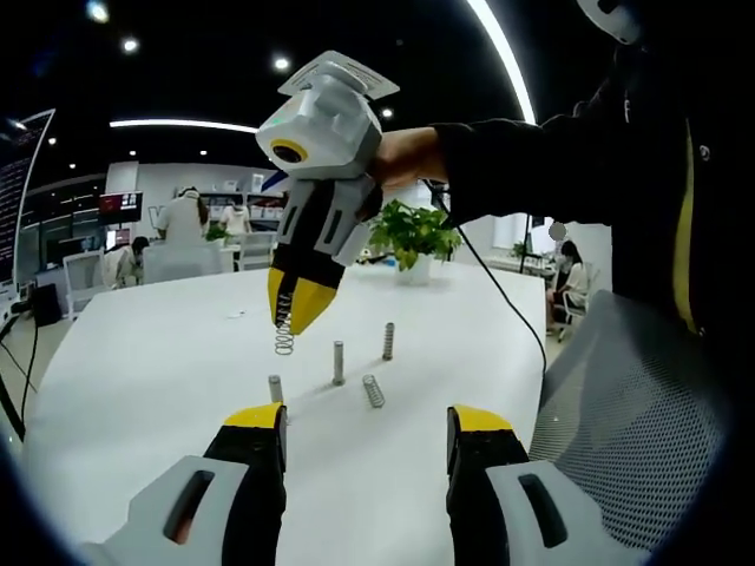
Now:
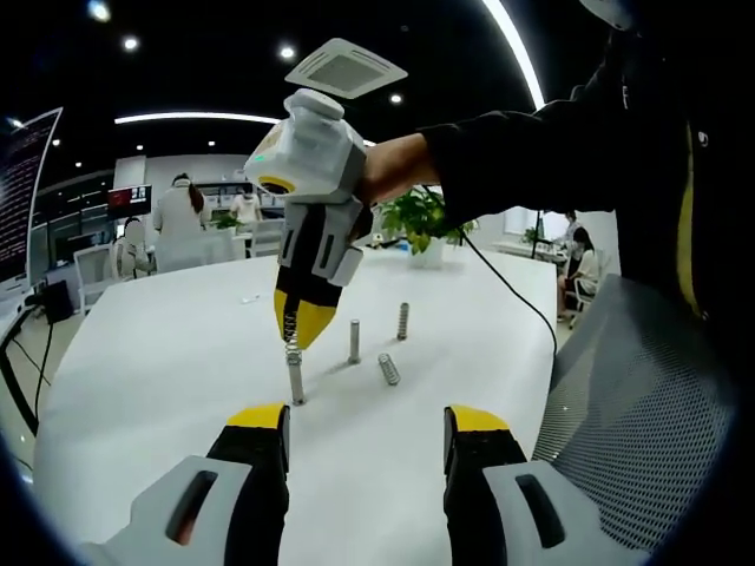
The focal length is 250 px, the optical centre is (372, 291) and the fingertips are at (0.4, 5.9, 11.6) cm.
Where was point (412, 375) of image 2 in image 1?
[397, 397]
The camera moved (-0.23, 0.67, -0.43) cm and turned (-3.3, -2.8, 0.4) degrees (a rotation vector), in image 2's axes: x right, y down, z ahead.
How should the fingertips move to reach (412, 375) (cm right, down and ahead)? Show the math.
Same point in image 1: (397, 397)
Lens distortion: small
Corrected for the turn = (397, 397) rotated by (3.3, 2.8, -0.4) degrees = (409, 381)
Disparity in y = 381 - 375 = 6 px, too small to triangulate
Depth ~ 29.6 cm
Right of the camera ~ 5.0 cm
Down from the camera ~ 10.5 cm
Offset = (right, down, depth) - fingertips = (5.0, 10.5, 29.6) - (0.4, 5.9, 11.6) = (4.6, 4.6, 18.0) cm
Would closing now pinch that exact spot? no
